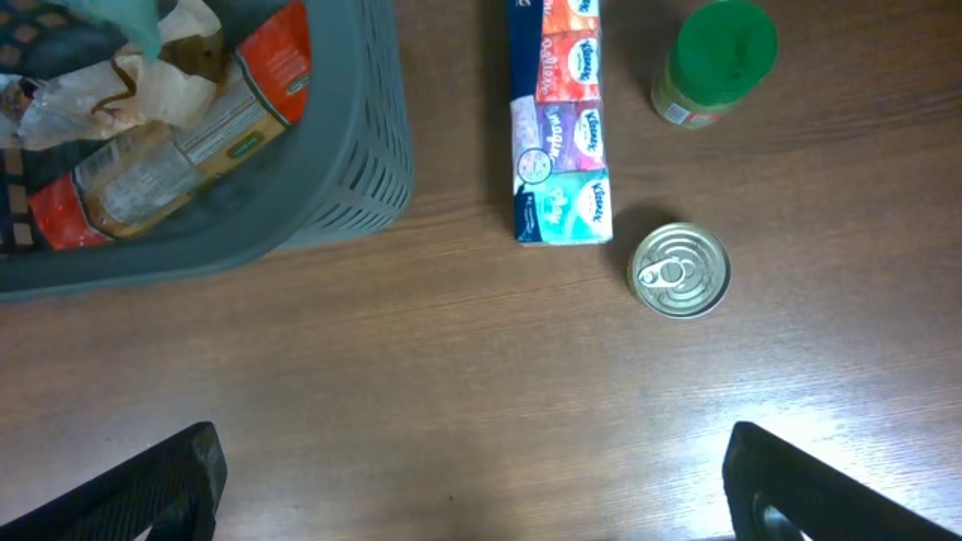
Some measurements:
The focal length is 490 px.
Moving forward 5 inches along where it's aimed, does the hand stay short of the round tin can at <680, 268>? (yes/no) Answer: yes
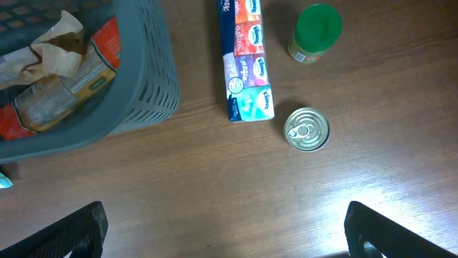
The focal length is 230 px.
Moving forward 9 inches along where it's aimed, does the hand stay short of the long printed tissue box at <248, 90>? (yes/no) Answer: yes
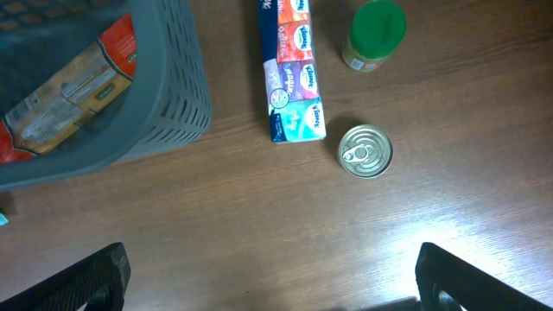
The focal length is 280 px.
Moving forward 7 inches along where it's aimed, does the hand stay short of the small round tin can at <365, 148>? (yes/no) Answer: yes
